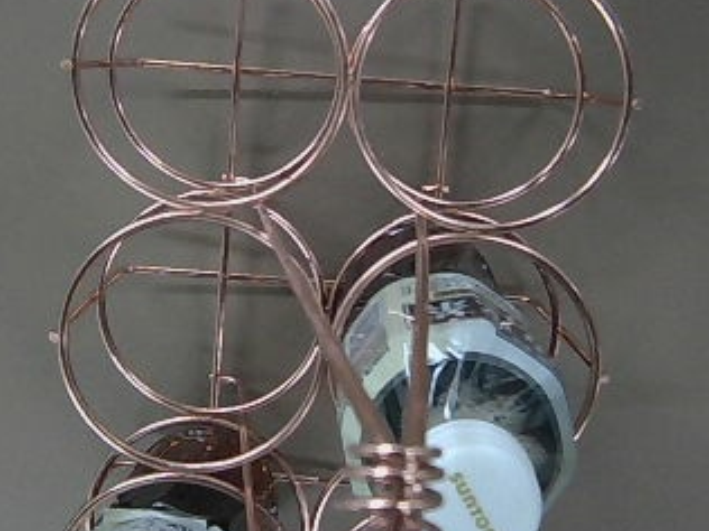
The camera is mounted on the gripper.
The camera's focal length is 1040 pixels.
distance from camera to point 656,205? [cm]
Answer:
44.2 cm
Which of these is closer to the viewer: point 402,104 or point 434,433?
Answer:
point 434,433
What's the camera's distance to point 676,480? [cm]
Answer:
46.1 cm
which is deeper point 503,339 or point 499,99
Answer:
point 499,99
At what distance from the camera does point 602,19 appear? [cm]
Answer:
43.2 cm
